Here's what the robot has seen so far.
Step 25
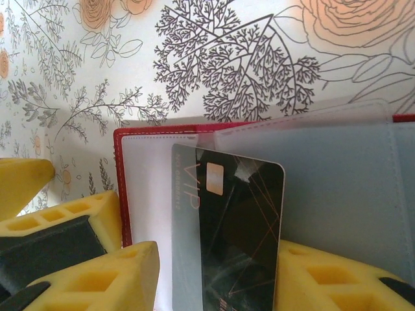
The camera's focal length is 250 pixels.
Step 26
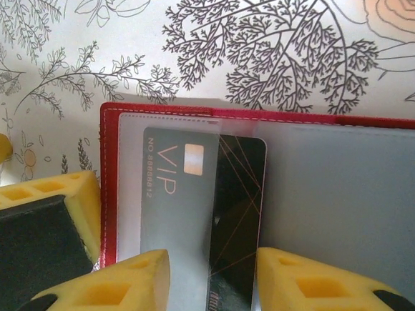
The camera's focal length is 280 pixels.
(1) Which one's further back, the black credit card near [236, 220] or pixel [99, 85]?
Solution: Pixel [99, 85], I'd say.
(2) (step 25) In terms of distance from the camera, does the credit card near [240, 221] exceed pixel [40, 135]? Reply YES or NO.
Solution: NO
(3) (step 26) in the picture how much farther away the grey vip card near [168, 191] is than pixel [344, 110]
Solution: The grey vip card near [168, 191] is 2.9 centimetres farther back.
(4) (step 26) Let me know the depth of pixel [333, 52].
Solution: Around 8.6 centimetres.
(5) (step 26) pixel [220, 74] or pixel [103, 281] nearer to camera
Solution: Pixel [103, 281] is the nearer one.
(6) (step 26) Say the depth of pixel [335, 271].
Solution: Close to 7.2 centimetres.
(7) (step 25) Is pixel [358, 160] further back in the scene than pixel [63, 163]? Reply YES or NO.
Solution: NO
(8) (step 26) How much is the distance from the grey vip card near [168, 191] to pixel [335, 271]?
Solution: Straight line: 6.7 centimetres.
